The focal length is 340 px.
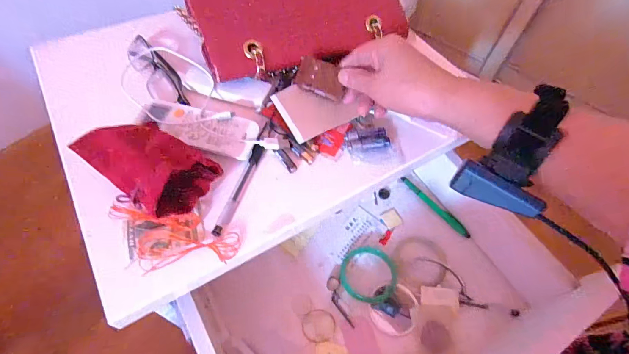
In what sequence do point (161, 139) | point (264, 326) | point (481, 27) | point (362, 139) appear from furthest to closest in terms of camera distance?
point (481, 27)
point (264, 326)
point (362, 139)
point (161, 139)

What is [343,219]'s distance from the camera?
502mm

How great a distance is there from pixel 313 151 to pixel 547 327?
0.36 metres

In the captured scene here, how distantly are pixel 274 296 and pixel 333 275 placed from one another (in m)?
0.08

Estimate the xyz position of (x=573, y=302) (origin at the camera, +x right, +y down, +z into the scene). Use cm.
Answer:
(29.6, 14.4, 38.7)

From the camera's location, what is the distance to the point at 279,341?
41.2 centimetres

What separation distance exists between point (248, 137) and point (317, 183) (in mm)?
87

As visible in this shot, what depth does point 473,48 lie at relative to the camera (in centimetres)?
99.4

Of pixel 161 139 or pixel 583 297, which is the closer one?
pixel 161 139

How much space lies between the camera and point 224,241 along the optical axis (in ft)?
1.00

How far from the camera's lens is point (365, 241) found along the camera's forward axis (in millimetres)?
487

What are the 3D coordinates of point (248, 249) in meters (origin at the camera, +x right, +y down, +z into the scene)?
(-0.060, 0.065, 0.308)

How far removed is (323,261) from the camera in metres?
0.47

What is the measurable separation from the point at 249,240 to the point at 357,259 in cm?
20.7

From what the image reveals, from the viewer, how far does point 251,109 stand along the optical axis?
38.8 centimetres

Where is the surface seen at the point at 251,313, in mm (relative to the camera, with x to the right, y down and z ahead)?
(-79, 170, 423)

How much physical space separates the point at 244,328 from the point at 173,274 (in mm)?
165

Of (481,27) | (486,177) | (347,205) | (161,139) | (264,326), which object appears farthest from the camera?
(481,27)

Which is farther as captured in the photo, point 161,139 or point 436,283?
point 436,283

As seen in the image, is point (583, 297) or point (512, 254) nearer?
point (583, 297)

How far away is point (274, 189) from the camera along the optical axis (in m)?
0.34

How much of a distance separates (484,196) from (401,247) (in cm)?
20.7

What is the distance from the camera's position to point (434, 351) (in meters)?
0.41
